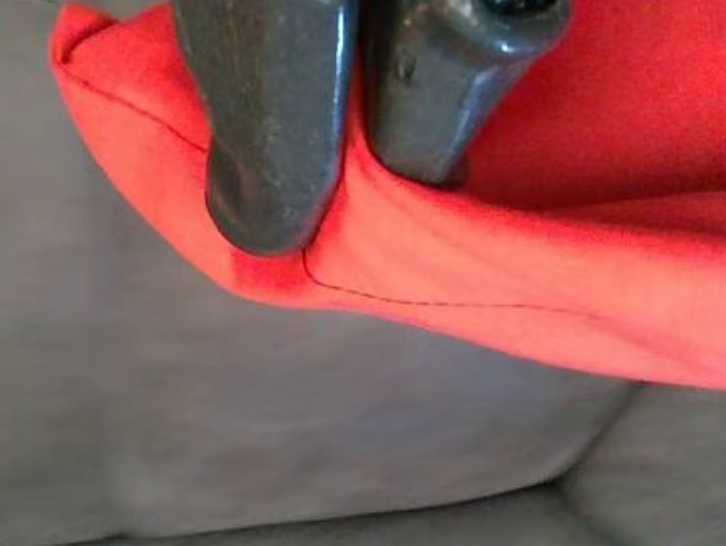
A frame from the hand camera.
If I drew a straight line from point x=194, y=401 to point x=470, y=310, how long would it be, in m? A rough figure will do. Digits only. 0.44
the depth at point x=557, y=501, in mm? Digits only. 828
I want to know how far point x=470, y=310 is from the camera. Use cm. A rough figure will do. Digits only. 9
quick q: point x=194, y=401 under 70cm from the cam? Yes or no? Yes
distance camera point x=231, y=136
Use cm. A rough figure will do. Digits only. 6
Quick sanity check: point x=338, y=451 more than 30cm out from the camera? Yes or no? Yes
